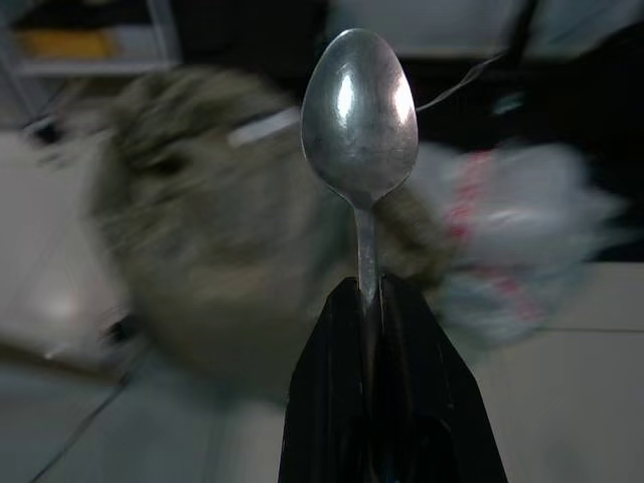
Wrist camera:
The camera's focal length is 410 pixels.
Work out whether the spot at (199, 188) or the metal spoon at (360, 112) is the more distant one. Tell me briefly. The spot at (199, 188), by depth.
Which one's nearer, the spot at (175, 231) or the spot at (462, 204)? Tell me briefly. The spot at (175, 231), I think.
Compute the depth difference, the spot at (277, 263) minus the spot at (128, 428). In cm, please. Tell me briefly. -25.0 centimetres, approximately.
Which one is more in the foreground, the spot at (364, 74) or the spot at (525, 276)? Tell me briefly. The spot at (364, 74) is nearer the lens.
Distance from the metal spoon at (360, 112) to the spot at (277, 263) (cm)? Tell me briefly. 44.2 centimetres or so.
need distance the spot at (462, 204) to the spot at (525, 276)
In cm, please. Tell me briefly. They're about 21.4 centimetres apart.
